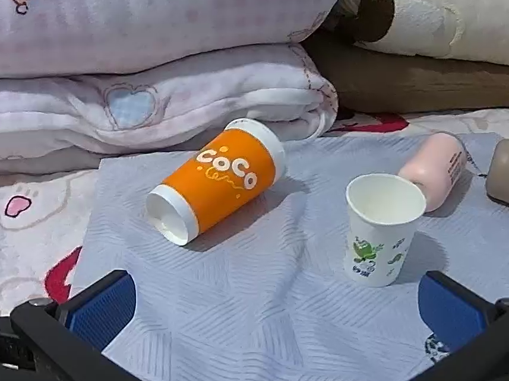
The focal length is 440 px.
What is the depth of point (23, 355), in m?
0.08
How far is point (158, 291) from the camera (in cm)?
35.8
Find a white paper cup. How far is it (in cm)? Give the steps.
Pixel: (386, 205)
Edge pixels: (384, 285), (386, 174)
Span in the image = √((386 − 384)² + (285 − 174)²) = 111 px
Actual span ≈ 9.8 cm
Distance from the camera = focal length × actual span / span in the image = 440 × 9.8 / 111 = 38.8 cm
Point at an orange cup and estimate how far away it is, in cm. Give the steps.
Pixel: (244, 159)
Edge pixels: (160, 232), (273, 134)
Span in the image = √((273 − 160)² + (232 − 134)²) = 150 px
Actual span ≈ 15.1 cm
Distance from the camera = focal length × actual span / span in the image = 440 × 15.1 / 150 = 44.3 cm
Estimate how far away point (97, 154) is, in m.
0.54
